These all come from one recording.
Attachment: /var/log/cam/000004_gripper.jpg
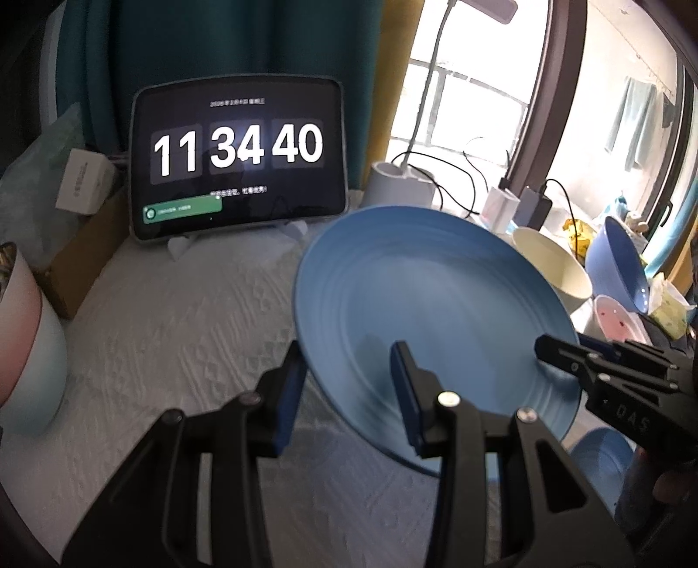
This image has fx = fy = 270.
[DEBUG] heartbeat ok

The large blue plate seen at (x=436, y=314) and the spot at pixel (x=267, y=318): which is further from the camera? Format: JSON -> {"estimate": "spot at pixel (x=267, y=318)"}
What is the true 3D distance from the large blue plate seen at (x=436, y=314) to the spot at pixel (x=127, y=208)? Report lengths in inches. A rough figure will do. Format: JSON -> {"estimate_in": 13}
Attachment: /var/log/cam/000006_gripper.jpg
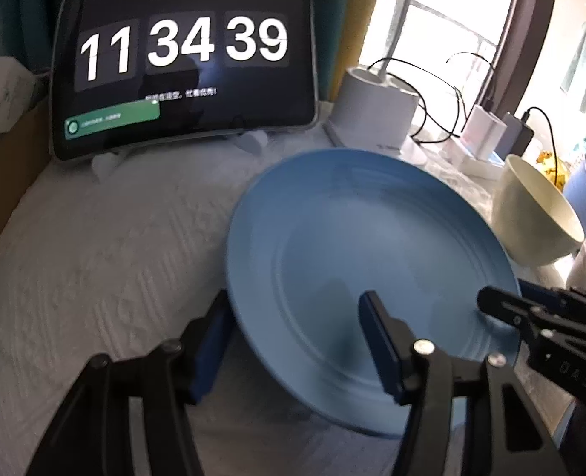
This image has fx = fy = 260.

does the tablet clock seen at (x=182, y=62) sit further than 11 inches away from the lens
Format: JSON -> {"estimate": false}
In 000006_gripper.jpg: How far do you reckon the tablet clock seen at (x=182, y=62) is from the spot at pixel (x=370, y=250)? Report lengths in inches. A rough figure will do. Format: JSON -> {"estimate_in": 8}
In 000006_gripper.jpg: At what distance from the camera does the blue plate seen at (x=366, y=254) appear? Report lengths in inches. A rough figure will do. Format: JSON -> {"estimate_in": 6}
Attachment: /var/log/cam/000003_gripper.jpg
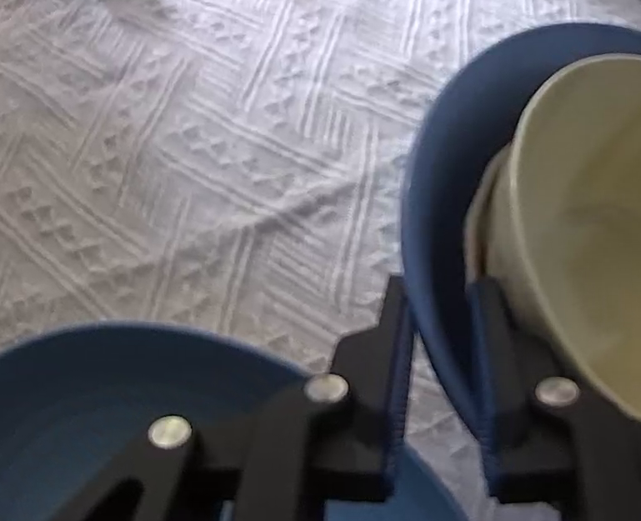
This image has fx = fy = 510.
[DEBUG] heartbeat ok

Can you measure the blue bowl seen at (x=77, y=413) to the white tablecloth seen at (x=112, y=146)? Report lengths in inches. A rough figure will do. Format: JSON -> {"estimate_in": 5}
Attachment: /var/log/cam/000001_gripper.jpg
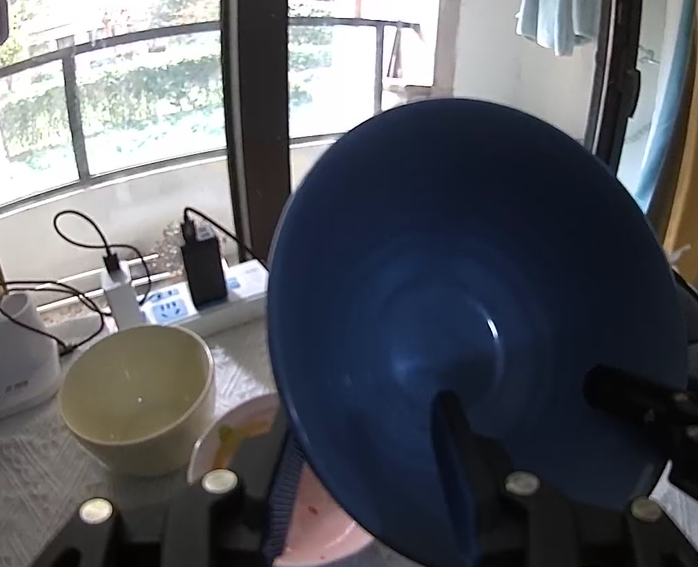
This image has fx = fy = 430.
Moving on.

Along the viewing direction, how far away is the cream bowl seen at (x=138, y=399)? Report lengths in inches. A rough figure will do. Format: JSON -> {"estimate_in": 12}
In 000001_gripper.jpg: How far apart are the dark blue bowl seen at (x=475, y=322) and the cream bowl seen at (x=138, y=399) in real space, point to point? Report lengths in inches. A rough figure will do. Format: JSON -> {"estimate_in": 10}
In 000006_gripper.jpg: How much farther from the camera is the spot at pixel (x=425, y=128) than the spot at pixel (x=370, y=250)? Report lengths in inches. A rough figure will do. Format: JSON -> {"estimate_in": 6}
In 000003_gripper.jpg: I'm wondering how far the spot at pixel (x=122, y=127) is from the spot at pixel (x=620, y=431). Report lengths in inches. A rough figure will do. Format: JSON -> {"estimate_in": 9}
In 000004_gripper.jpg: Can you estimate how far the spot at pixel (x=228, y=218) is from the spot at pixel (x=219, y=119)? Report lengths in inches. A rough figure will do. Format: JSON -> {"estimate_in": 4}
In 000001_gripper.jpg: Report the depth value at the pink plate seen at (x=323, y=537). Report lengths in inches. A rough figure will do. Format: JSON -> {"estimate_in": 9}
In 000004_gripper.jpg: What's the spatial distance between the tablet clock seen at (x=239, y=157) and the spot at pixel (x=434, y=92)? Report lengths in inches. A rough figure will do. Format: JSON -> {"estimate_in": 71}
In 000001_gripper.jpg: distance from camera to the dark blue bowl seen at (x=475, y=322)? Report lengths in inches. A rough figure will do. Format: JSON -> {"estimate_in": 8}
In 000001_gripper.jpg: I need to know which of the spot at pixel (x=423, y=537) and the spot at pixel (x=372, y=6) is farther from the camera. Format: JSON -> {"estimate": "spot at pixel (x=372, y=6)"}
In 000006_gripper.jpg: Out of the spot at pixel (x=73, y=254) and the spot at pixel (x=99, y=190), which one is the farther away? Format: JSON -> {"estimate": "spot at pixel (x=99, y=190)"}
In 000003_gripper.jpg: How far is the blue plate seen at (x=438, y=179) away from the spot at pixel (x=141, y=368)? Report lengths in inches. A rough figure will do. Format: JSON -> {"estimate_in": 4}
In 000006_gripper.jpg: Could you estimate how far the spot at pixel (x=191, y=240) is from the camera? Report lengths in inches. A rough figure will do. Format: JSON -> {"estimate_in": 6}
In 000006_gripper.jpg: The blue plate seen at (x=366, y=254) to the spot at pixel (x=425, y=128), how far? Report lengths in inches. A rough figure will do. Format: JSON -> {"estimate_in": 10}
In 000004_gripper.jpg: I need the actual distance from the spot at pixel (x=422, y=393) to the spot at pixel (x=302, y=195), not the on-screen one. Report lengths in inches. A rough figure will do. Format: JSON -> {"estimate_in": 10}
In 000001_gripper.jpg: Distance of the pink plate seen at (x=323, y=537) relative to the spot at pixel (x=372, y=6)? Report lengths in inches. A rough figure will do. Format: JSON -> {"estimate_in": 86}
